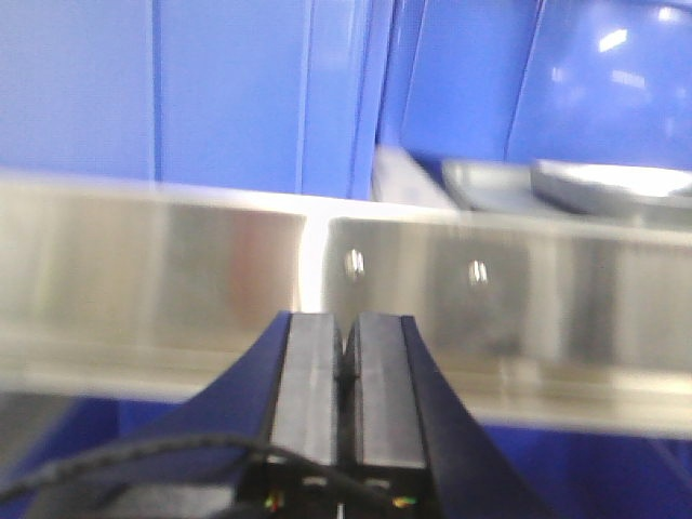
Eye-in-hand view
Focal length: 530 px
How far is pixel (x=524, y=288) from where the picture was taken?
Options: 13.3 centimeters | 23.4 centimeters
23.4 centimeters
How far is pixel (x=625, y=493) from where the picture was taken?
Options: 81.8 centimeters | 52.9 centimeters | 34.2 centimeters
81.8 centimeters
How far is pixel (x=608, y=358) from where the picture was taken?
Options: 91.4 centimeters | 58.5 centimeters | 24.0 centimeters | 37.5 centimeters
24.0 centimeters
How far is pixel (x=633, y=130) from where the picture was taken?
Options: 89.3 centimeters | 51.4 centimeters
51.4 centimeters
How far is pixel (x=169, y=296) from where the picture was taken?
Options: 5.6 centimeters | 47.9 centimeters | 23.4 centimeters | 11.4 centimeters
23.4 centimeters
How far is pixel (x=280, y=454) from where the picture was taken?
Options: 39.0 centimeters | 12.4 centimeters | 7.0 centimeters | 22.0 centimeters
7.0 centimeters
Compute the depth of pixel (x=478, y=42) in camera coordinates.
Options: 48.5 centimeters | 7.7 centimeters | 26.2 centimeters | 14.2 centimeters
48.5 centimeters
